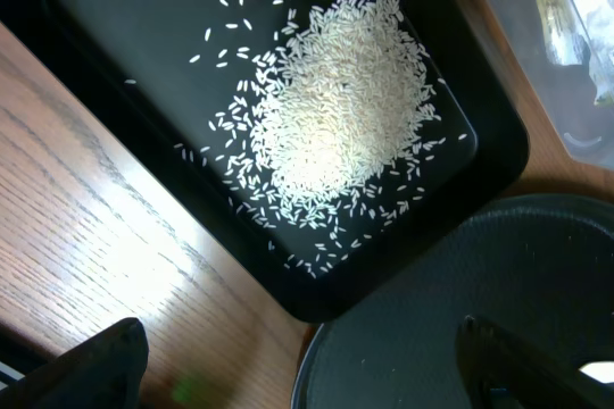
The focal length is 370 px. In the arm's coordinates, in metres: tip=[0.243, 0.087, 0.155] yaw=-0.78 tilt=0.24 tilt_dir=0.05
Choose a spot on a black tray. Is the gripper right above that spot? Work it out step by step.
Black tray: pixel (155, 113)
Where the gripper would land: (264, 187)
Error right in the image ≈ -0.068 m
Error up in the image ≈ 0.050 m
Image right, in the arm's axes = (cos(yaw), sin(yaw)) = (cos(-0.78), sin(-0.78)) = (0.711, -0.703)
Image up, in the arm's axes = (-sin(yaw), cos(yaw)) = (0.703, 0.711)
Move = error right * image right + error up * image up = -0.068 * (0.711, -0.703) + 0.050 * (0.703, 0.711) = (-0.013, 0.083) m
Goal = tip + move = (0.243, 0.087) + (-0.013, 0.083) = (0.230, 0.170) m
Length of the move = sqrt((-0.013)^2 + 0.083^2) = 0.084 m
Lined up (within 0.02 m)? 0.084 >= 0.02, so no
